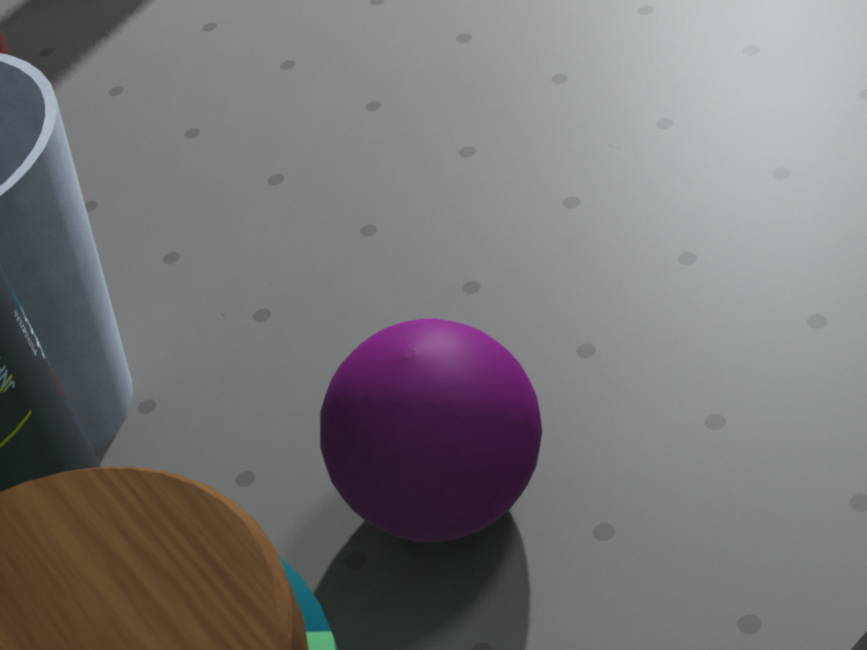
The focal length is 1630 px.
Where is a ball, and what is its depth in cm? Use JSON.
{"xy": [430, 430], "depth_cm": 38.7}
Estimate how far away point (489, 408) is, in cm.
39.2
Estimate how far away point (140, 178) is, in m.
0.560
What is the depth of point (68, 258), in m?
0.427
